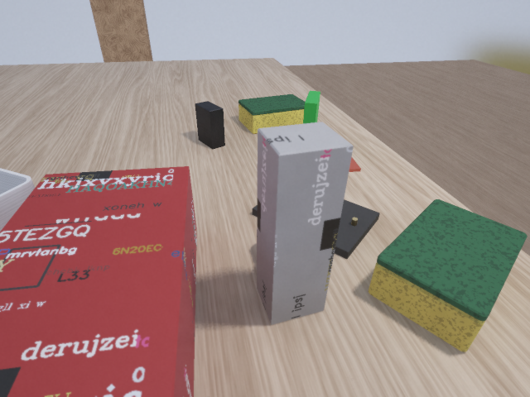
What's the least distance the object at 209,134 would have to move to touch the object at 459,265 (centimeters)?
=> 29
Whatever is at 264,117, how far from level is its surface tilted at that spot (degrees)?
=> 89
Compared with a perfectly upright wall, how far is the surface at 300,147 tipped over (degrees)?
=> 88
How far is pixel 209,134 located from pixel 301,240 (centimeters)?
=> 31
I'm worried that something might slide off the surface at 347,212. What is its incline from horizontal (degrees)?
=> 0
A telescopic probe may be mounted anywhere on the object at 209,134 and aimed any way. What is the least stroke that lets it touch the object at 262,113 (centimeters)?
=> 6
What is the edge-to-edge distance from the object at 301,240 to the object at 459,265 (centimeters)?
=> 4
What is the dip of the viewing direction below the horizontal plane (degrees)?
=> 33
